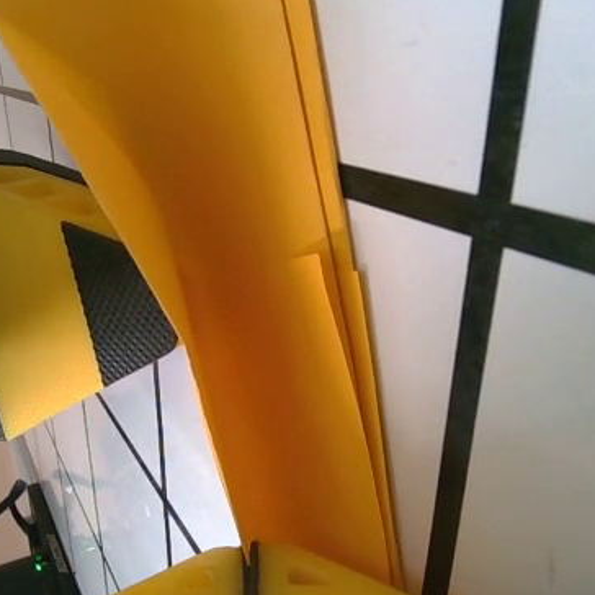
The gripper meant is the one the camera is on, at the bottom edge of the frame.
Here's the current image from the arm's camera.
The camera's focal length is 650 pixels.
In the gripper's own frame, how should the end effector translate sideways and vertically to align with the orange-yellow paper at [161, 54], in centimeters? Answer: Go 1.3 centimeters left and 6.8 centimeters up.
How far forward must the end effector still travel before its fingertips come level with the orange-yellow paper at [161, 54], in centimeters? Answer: 2.7 centimeters.
